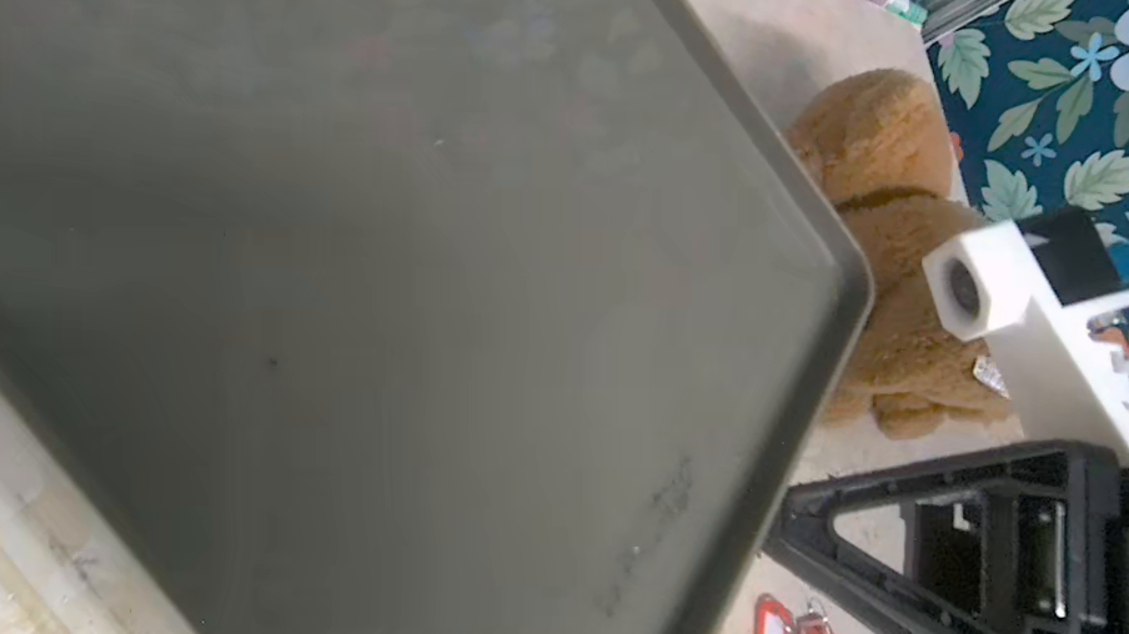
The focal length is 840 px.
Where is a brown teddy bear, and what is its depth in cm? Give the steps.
Position in the image: (869, 136)
Opposite edges: (867, 73), (919, 435)
Size in pixels = √((919 − 867)² + (435 − 73)²) = 366 px
Actual size ≈ 23.3 cm
Depth = focal length × actual size ÷ size in pixels = 840 × 23.3 ÷ 366 = 53.5 cm
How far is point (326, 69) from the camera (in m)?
0.181
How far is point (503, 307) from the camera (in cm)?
18.6
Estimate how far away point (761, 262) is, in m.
0.240
